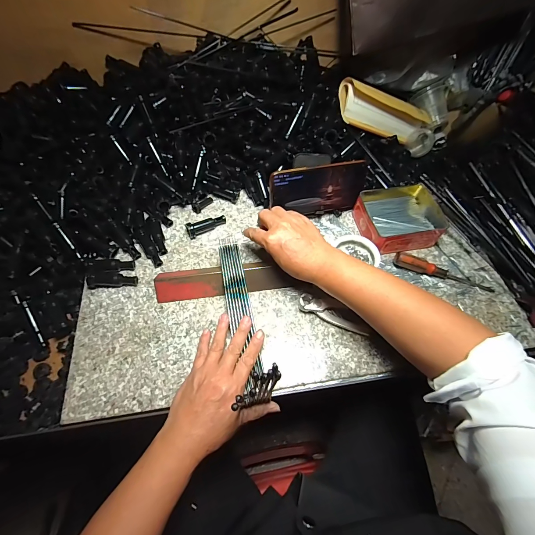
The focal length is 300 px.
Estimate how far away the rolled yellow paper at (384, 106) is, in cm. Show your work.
Edge pixels: (339, 85), (430, 124)
Real size ≈ 19.0 cm
Size in pixels = √((430 − 339)² + (124 − 85)²) = 99 px
Depth = focal length × real size ÷ size in pixels = 300 × 19.0 ÷ 99 = 57.6 cm
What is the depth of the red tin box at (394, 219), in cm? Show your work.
Edge pixels: (354, 219), (446, 219)
Real size ≈ 15.3 cm
Size in pixels = 446 − 354 = 92 px
Depth = focal length × real size ÷ size in pixels = 300 × 15.3 ÷ 92 = 49.9 cm
